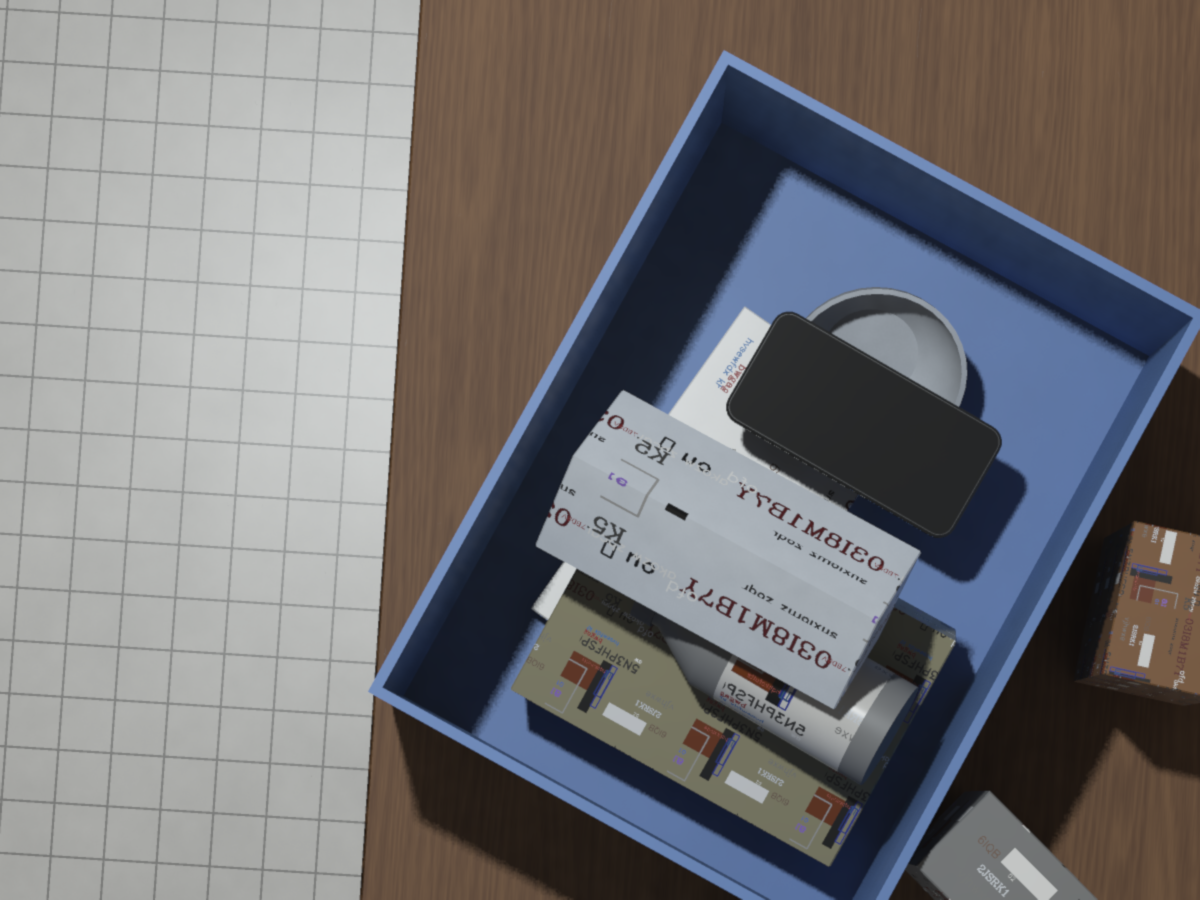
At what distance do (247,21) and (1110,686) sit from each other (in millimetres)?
1144

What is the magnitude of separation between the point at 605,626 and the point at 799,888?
0.21m

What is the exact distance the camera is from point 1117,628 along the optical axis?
8.255 feet

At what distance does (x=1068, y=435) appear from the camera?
2.69 metres

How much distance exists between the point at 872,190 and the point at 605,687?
329mm

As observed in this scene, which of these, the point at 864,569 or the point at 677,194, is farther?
the point at 677,194

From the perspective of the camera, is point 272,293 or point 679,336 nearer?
point 679,336

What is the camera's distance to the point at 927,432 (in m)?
2.60

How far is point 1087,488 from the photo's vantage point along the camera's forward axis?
2586mm

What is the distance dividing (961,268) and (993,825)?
380 millimetres

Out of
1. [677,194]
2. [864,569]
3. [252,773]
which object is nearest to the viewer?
[864,569]

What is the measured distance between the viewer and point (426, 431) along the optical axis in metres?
2.70

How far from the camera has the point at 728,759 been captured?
2602 mm

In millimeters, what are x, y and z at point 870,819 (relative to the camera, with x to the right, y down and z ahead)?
(159, 217, 2676)

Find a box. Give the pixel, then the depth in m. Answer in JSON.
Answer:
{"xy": [727, 548], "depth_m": 2.472}

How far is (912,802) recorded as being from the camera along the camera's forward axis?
8.555ft

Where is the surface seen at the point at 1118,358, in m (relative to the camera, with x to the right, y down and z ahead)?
(0.306, -0.054, 2.695)

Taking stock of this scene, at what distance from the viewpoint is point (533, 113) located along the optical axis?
2.71 metres
